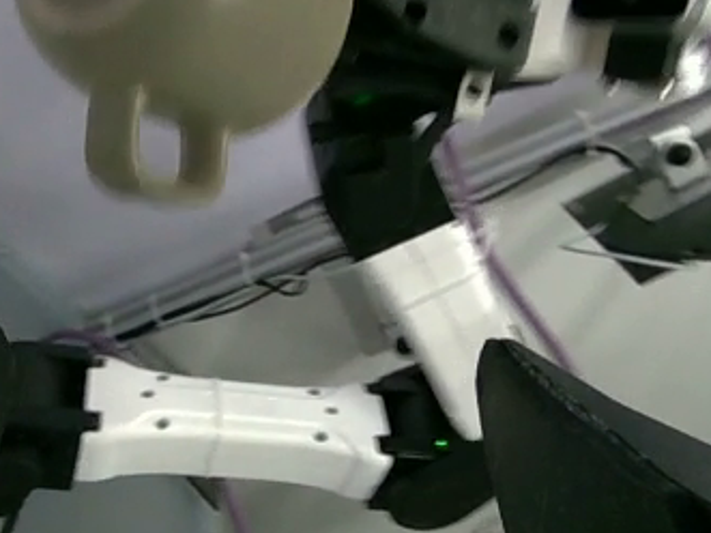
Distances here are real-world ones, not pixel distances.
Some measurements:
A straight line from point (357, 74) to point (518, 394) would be 171 millimeters long.
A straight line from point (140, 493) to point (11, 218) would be 314 millimeters long.
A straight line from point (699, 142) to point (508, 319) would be 523 millimeters long.
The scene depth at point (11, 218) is 765 millimeters.
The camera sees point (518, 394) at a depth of 127 millimeters.
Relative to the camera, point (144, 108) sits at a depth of 167 millimeters.
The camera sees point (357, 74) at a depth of 275 millimeters.
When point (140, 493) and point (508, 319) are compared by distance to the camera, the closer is point (508, 319).
